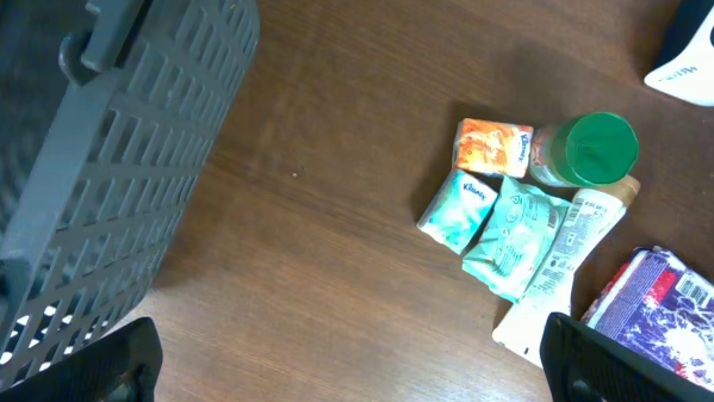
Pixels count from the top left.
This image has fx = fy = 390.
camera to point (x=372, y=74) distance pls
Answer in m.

roughly 0.417m

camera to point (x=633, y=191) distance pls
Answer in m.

roughly 0.398m

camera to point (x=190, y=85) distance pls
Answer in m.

roughly 0.263m

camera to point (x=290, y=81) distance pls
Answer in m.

roughly 0.414m

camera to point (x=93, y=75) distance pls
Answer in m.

roughly 0.162m

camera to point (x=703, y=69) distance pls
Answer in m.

roughly 0.373m

